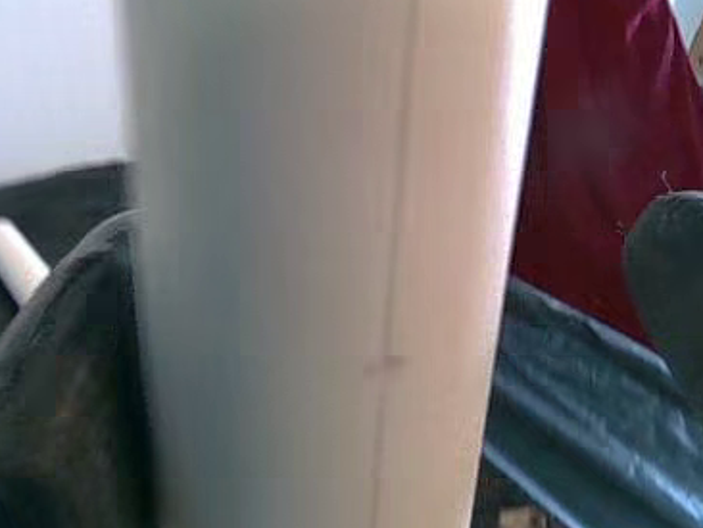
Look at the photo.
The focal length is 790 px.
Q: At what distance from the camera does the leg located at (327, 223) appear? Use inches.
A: 2.2 in, roughly.
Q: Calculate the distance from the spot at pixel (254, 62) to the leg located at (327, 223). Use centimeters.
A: They're about 1.3 cm apart.
